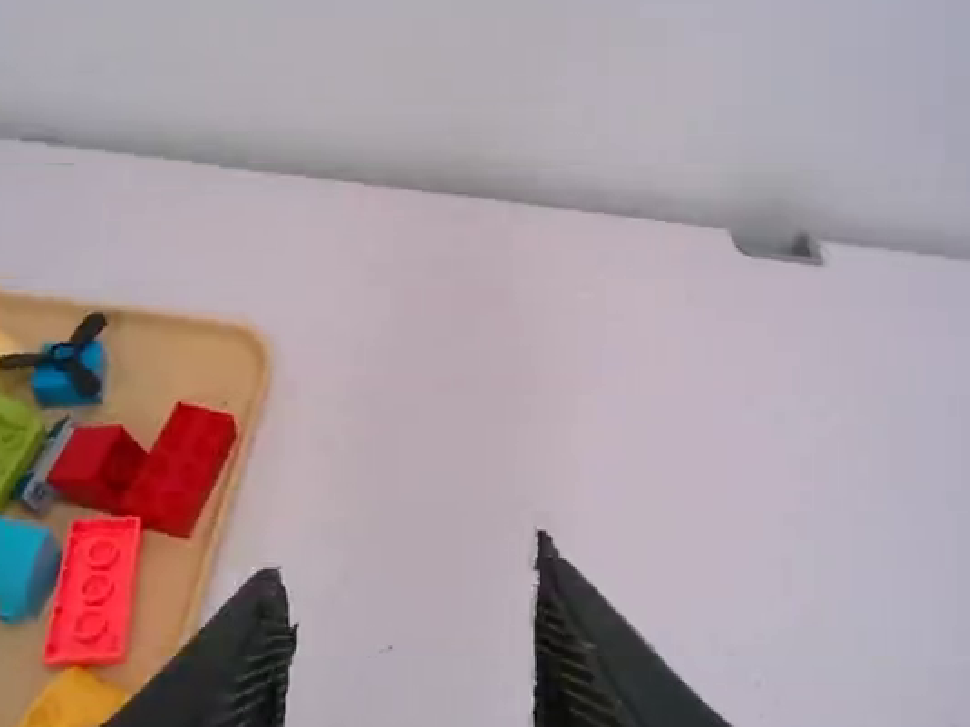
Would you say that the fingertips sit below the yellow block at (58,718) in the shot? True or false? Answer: False.
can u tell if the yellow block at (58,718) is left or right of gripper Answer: Left.
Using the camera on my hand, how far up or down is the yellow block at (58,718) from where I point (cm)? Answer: 17.2 centimeters down.
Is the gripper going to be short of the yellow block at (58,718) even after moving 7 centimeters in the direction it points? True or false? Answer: True.
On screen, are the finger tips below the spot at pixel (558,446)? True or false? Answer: True.
